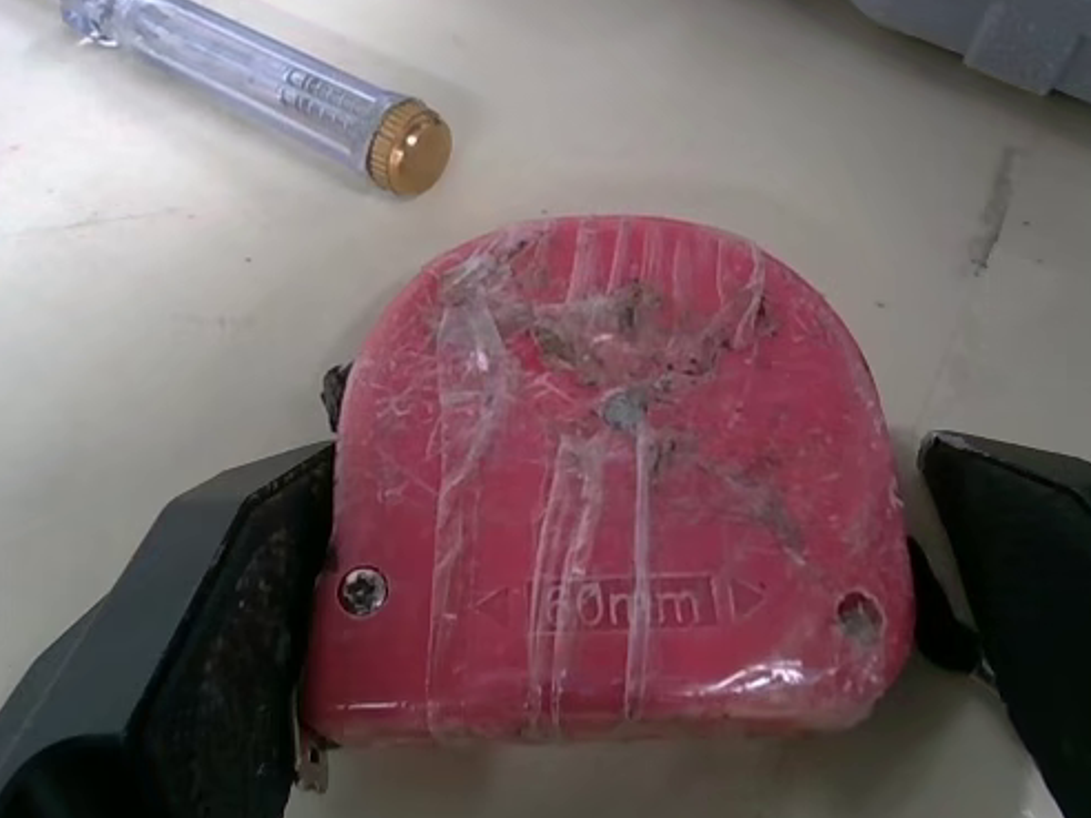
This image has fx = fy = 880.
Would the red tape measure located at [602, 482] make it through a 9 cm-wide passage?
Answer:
Yep
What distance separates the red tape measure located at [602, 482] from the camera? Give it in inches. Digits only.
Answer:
3.2
